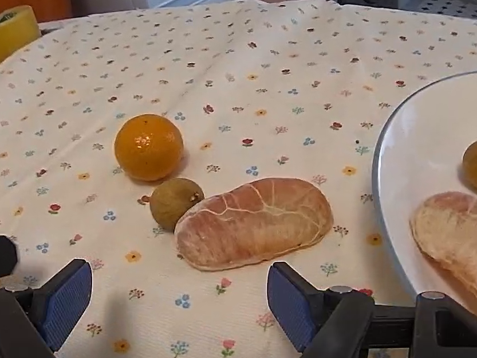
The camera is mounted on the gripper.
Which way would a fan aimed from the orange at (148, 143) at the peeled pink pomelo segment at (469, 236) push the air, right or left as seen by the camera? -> right
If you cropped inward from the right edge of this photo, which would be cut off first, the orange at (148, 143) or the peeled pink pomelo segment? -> the peeled pink pomelo segment
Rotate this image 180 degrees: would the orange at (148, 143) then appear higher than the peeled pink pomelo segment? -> no
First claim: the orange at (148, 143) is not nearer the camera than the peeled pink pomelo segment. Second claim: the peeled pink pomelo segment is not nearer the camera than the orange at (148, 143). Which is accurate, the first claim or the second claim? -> the first claim
